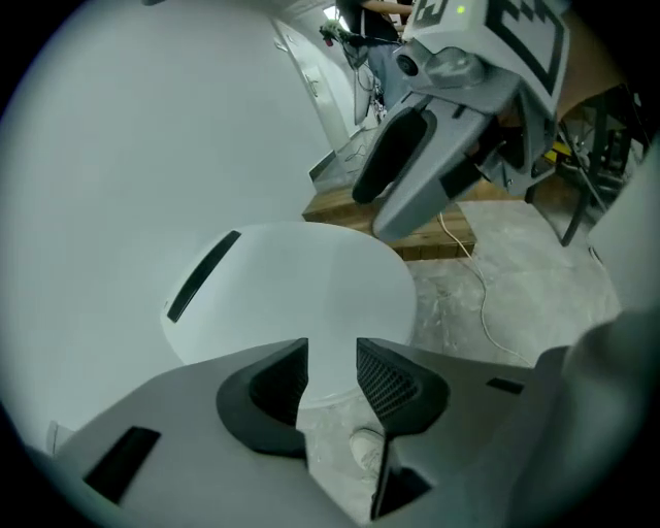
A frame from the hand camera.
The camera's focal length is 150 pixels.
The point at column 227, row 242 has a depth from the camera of 39.8 cm.
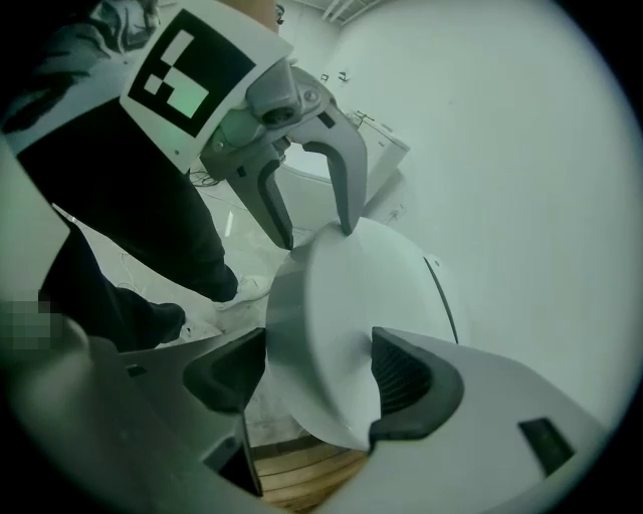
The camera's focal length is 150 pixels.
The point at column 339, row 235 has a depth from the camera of 14.5 cm.
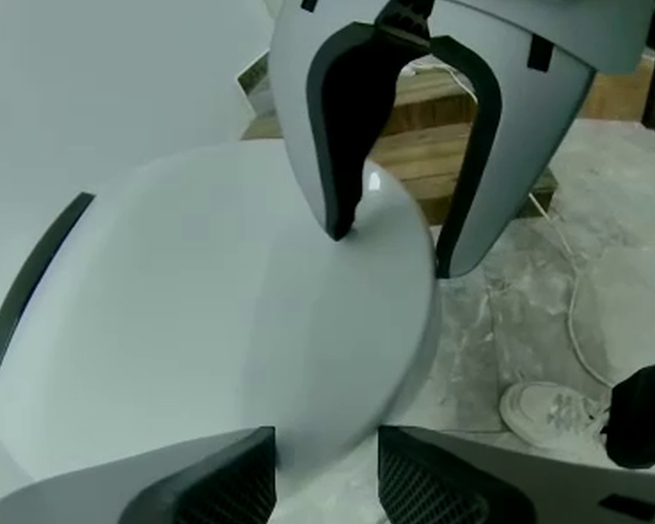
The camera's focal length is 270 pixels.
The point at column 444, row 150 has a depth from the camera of 73.5 cm.
